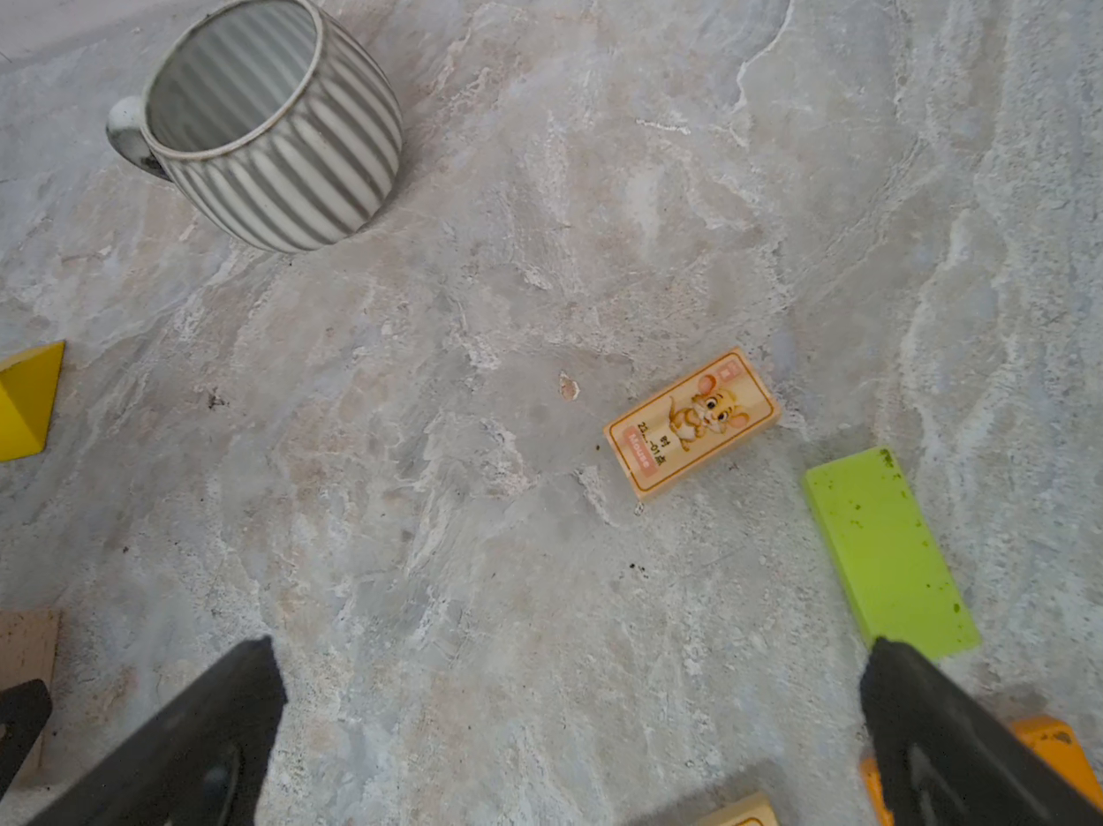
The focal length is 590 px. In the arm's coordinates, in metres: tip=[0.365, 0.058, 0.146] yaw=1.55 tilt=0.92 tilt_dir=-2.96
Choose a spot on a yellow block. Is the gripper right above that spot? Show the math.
Yellow block: pixel (7, 397)
Where the gripper would land: (653, 650)
Gap right in the picture ≈ -0.303 m
Gap up in the picture ≈ 0.105 m
Picture right, in the arm's axes = (cos(yaw), sin(yaw)) = (cos(1.55), sin(1.55)) = (0.021, 1.000)
Picture up, in the arm's axes = (-sin(yaw), cos(yaw)) = (-1.000, 0.021)
Move = gap right × picture right + gap up × picture up = -0.303 × (0.021, 1.000) + 0.105 × (-1.000, 0.021) = (-0.111, -0.301) m
New position = tip + move = (0.365, 0.058) + (-0.111, -0.301) = (0.254, -0.243) m
Length of the move = √((-0.111)² + (-0.301)²) = 0.321 m
Lined up (within 0.02 m)? 0.321 ≥ 0.02, so no
